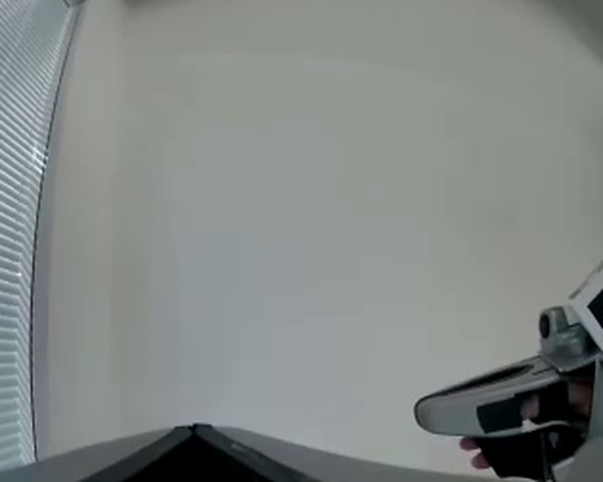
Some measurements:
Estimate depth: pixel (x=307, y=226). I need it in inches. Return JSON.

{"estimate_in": 30.1}

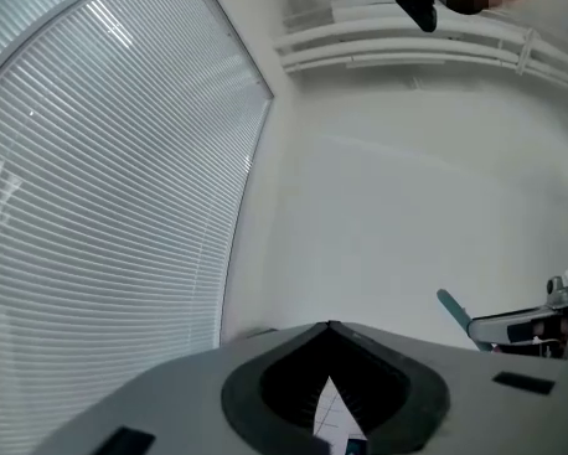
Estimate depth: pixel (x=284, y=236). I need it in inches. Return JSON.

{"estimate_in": 44.8}

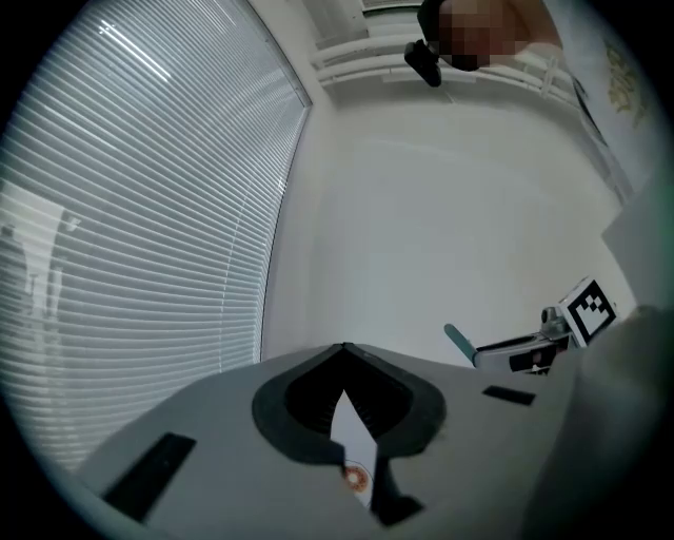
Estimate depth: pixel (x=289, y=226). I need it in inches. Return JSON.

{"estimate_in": 26.2}

